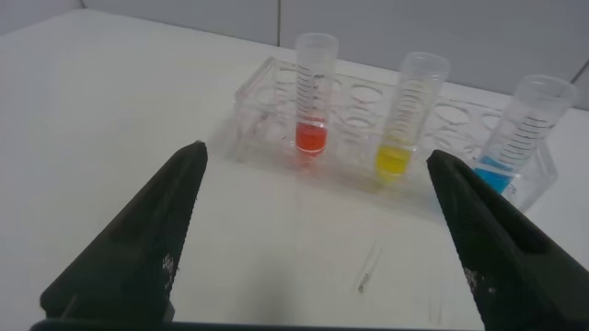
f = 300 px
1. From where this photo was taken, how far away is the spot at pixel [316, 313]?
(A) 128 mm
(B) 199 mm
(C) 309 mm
(B)
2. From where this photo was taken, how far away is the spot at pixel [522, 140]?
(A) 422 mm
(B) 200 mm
(B)
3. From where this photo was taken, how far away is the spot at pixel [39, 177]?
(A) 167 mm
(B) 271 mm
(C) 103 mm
(B)
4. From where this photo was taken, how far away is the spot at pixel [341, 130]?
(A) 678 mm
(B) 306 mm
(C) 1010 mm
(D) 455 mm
(B)
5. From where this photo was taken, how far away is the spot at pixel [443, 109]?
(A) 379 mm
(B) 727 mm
(A)
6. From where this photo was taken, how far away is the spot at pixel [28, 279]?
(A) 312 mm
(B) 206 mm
(B)
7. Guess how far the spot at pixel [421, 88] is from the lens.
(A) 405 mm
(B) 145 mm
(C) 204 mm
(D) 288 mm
(C)
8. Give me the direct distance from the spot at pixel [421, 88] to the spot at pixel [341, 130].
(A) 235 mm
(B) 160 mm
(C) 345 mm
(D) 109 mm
(D)
